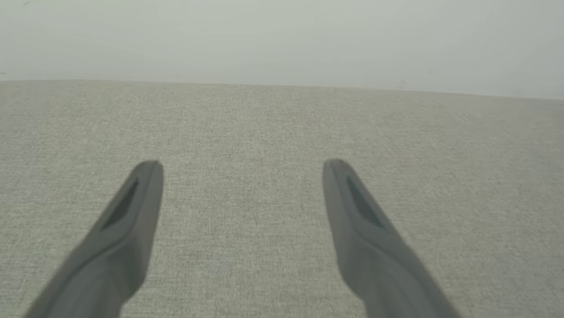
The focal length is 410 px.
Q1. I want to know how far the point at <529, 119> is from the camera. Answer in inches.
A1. ~17.3 in.

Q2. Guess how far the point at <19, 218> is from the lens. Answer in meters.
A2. ~0.259 m.

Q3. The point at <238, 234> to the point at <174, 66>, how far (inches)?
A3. ~17.5 in.

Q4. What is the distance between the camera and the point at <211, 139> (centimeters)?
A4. ~35.9 cm.

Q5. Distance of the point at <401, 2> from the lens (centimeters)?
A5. ~60.5 cm.

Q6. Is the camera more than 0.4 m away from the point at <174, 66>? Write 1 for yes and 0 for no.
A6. 1

